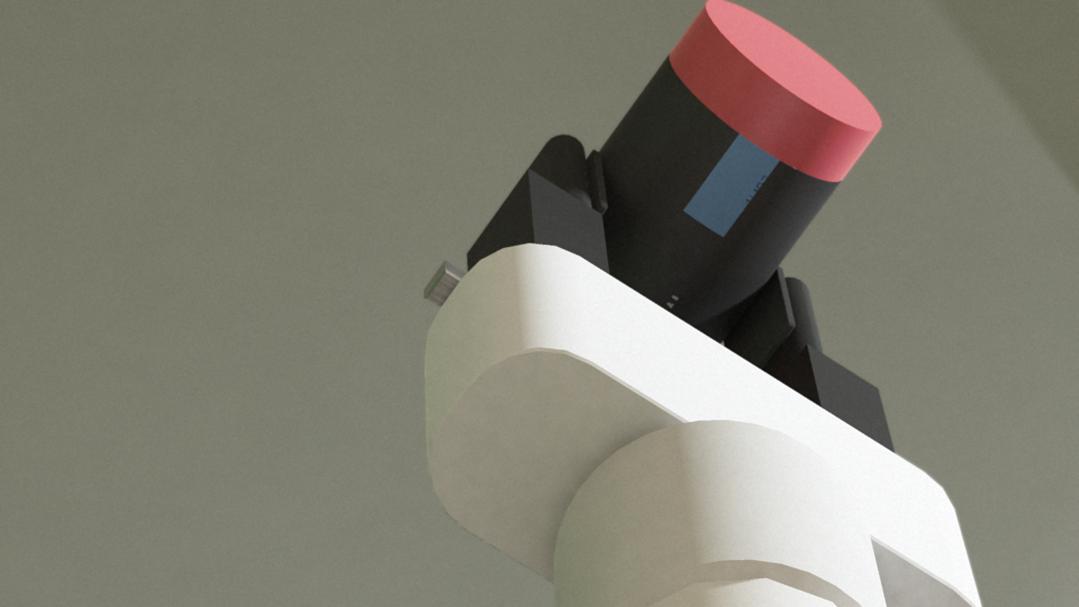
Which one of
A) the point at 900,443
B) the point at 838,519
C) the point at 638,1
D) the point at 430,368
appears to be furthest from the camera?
the point at 638,1

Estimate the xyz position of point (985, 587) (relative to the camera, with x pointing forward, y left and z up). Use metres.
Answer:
(2.536, -0.239, -0.153)

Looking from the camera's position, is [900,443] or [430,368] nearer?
[430,368]

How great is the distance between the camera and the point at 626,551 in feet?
2.936

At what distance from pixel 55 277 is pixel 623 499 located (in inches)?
74.66

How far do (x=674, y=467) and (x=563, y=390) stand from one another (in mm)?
32

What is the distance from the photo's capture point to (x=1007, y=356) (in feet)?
8.854

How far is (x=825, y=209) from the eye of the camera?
281.9 centimetres

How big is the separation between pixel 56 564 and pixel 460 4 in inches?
23.23

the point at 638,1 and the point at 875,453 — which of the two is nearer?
the point at 875,453

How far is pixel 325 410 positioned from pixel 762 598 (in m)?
1.819

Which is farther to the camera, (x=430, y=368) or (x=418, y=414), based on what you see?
(x=418, y=414)

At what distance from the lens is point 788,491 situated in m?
0.910

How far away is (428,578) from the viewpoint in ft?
8.383

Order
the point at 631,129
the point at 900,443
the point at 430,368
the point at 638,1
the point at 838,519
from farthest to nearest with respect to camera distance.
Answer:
the point at 638,1 > the point at 900,443 > the point at 631,129 > the point at 430,368 > the point at 838,519

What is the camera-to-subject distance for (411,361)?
106.75 inches

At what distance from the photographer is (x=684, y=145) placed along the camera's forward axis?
3.570ft

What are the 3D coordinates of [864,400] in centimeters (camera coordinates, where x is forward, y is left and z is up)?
(106.6, -7.3, -2.2)

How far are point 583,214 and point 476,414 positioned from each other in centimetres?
12.5

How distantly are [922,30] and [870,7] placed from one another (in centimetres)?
4.2

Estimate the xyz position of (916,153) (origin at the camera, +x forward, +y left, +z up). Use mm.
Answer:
(2864, -229, 91)

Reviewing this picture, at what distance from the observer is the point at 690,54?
109.3 cm

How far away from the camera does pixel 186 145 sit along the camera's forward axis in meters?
2.894
